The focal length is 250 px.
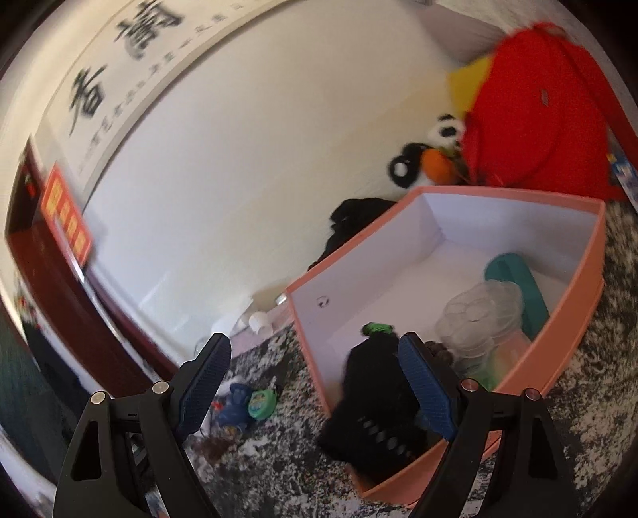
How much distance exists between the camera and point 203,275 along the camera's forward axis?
31.50 inches

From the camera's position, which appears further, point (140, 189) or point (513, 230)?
point (140, 189)

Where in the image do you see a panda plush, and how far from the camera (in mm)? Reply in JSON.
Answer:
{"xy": [439, 136], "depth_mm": 517}

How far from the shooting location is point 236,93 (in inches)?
22.59

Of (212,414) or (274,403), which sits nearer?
(274,403)

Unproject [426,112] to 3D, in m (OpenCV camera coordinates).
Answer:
(0.357, -0.504, 0.596)

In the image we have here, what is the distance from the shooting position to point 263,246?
76.2 centimetres

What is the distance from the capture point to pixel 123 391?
1216mm

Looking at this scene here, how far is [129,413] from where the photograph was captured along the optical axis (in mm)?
51

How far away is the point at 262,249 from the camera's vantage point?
76.7 cm

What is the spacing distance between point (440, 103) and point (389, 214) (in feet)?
1.833

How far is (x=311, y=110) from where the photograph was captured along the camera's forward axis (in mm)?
605

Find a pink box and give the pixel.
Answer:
(574, 315)

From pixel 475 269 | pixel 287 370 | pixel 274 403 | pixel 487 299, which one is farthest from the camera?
pixel 287 370

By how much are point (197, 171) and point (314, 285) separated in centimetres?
56.2

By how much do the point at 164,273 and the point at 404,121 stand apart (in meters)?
0.976

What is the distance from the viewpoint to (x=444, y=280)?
1.194 ft

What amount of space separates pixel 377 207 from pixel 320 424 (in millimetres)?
584

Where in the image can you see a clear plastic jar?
(479, 323)

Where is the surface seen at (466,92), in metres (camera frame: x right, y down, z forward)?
(0.468, -0.545, 0.487)
